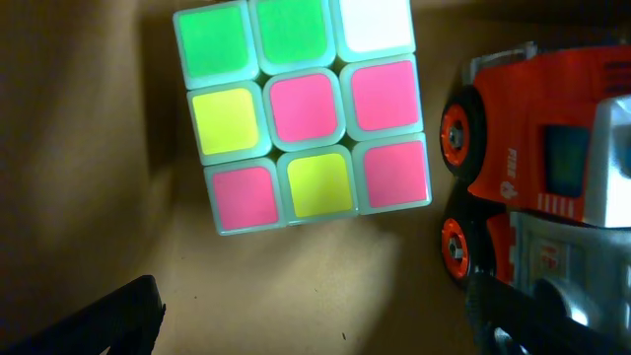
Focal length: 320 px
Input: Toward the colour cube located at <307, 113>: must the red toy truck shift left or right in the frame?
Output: Left.
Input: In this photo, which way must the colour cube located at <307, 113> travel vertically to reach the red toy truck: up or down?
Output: Down.
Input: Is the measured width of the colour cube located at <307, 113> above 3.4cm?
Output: No.
